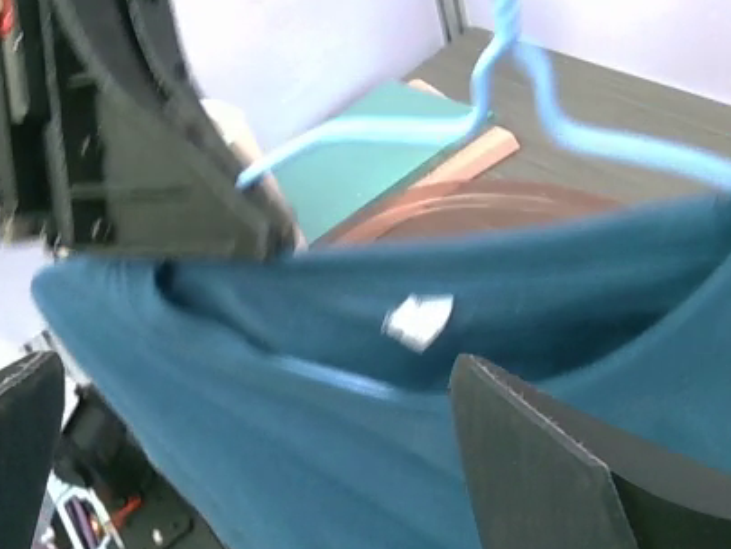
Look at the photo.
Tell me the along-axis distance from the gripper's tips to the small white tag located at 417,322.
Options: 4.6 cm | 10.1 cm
4.6 cm
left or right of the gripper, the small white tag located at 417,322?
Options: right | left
right
